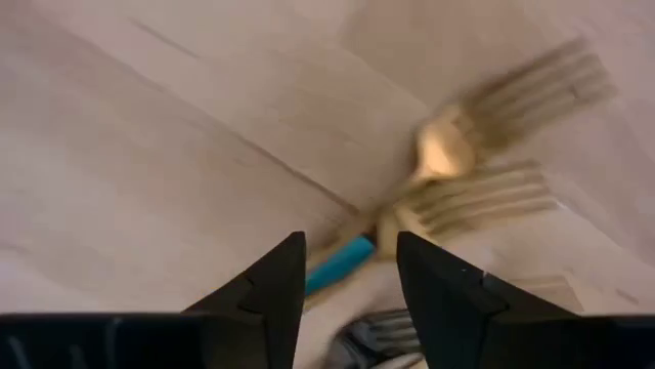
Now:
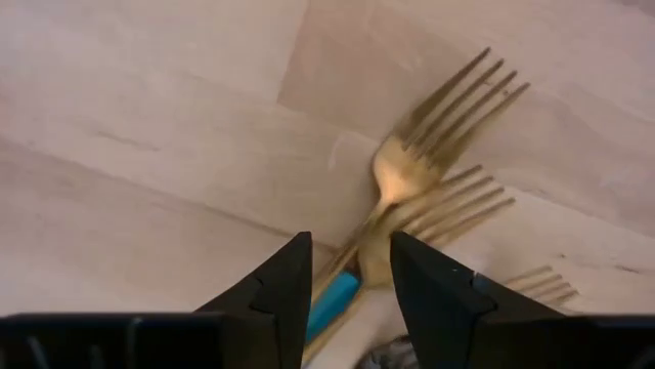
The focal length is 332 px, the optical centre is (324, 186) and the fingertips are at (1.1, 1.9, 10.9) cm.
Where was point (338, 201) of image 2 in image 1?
[372, 162]
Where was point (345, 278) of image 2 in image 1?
[358, 241]
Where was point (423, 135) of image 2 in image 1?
[479, 116]
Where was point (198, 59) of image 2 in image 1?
out of view
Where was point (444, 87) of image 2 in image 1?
[515, 73]
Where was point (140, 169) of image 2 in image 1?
[172, 76]
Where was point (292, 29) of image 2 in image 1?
out of view
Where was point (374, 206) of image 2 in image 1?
[407, 177]
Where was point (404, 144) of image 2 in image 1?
[457, 119]
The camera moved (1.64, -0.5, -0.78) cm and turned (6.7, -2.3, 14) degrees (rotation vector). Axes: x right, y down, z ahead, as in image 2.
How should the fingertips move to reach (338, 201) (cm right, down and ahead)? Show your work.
In image 1: (372, 162)
Lens distortion: small
Without the rotation = (372, 162) rotated by (-6.7, 2.3, -14) degrees = (383, 188)
Parallax in x = 383 - 338 = 45 px
Pixels from centre = 383 - 324 = 59 px
Depth = (focal length * move right - pixels from centre * move ahead) / parallax = (332 * 1.64 - 59 * (-0.78)) / 45 = (544.48 - (-46.02)) / 45 = 590.5 / 45 = 13.1 cm
Right of the camera = (x - centre x) * depth / focal length = (338 - 324) * 13.1 / 332 = 0.6 cm
Down from the camera = (y - centre y) * depth / focal length = (201 - 186) * 13.1 / 332 = 0.6 cm
From the fingertips = (right, down, depth) - fingertips = (0.6, 0.6, 13.1) - (1.1, 1.9, 10.9) = (-0.5, -1.3, 2.2) cm
Would closing now pinch that exact spot? no
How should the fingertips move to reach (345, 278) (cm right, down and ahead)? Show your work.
In image 1: (358, 241)
Lens distortion: small
Without the rotation = (358, 241) rotated by (-6.7, 2.3, -14) degrees = (390, 270)
Parallax in x = 390 - 345 = 45 px
Pixels from centre = 390 - 324 = 66 px
Depth = (focal length * move right - pixels from centre * move ahead) / parallax = (332 * 1.64 - 66 * (-0.78)) / 45 = (544.48 - (-51.48)) / 45 = 595.96 / 45 = 13.2 cm
Right of the camera = (x - centre x) * depth / focal length = (345 - 324) * 13.2 / 332 = 0.8 cm
Down from the camera = (y - centre y) * depth / focal length = (278 - 186) * 13.2 / 332 = 3.7 cm
From the fingertips = (right, down, depth) - fingertips = (0.8, 3.7, 13.2) - (1.1, 1.9, 10.9) = (-0.3, 1.8, 2.3) cm
Would closing now pinch that exact spot? no
